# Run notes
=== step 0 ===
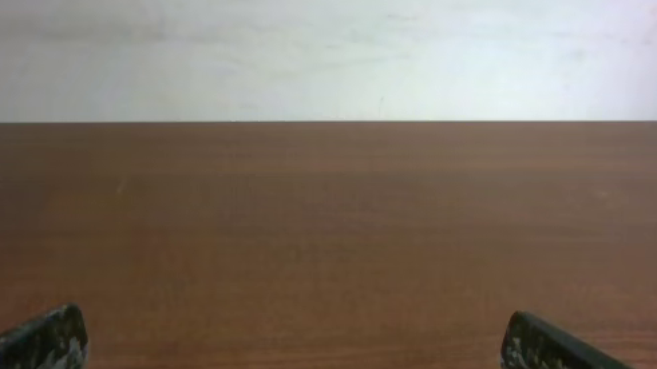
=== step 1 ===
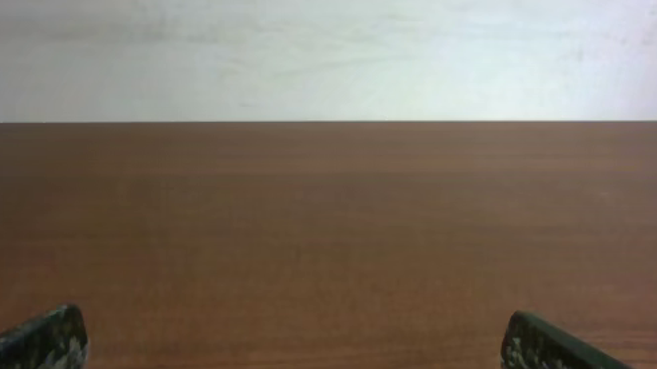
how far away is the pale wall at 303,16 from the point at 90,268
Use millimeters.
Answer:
388 millimetres
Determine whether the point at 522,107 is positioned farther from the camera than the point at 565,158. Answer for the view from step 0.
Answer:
Yes
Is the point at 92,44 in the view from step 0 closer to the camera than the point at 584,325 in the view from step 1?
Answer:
No
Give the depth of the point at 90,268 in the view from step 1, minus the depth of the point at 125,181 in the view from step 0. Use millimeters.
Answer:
-119 millimetres
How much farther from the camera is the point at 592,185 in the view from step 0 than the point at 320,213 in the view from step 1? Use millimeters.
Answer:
68 millimetres
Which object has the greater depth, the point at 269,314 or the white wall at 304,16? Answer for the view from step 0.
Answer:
The white wall at 304,16
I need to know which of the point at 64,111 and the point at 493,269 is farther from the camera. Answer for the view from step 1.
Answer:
The point at 64,111
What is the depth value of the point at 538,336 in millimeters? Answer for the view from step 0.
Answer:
88 millimetres
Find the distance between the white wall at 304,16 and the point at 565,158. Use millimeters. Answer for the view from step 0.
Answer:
374 millimetres
